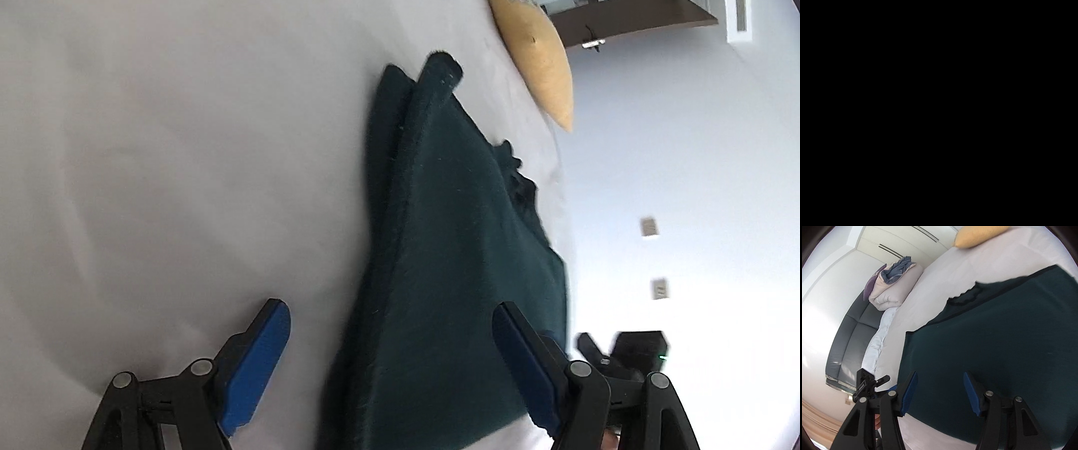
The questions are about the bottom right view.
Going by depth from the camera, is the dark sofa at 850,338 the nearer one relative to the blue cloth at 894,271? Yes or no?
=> No
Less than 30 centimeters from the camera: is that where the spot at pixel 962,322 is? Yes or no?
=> Yes
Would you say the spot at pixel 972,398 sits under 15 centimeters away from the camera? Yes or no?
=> Yes
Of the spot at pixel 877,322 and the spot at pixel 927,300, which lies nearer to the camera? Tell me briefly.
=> It's the spot at pixel 927,300.
